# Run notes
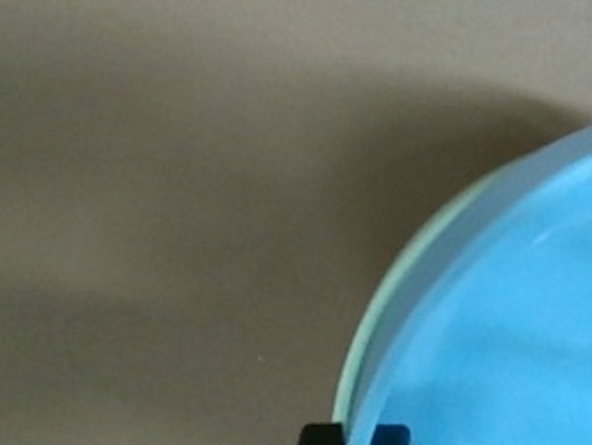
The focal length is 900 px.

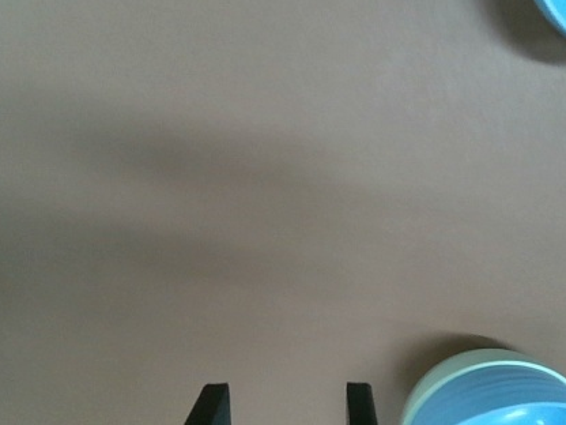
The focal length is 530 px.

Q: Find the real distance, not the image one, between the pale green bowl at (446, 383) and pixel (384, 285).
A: 7.9 centimeters
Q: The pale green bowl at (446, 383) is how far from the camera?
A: 33.6 centimeters
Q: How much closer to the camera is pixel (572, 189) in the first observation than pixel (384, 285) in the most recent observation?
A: 21.1 centimeters
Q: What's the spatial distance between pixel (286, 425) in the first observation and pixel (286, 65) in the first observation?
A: 9.5 centimeters
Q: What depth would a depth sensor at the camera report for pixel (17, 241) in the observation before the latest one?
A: 22.8 centimeters
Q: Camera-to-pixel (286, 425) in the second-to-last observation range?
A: 24.4 centimeters
